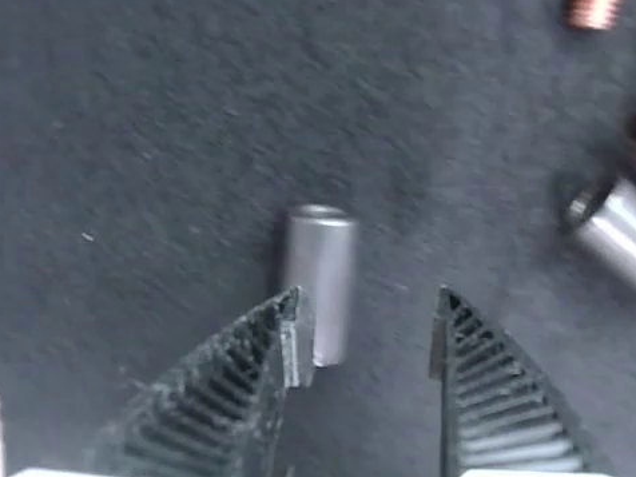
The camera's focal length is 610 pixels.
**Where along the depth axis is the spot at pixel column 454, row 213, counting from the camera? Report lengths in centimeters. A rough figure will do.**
Close to 15 cm.

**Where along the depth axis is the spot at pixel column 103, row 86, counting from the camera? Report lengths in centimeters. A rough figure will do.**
Close to 15 cm.

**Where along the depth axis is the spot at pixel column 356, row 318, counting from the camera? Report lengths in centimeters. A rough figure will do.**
Close to 16 cm.

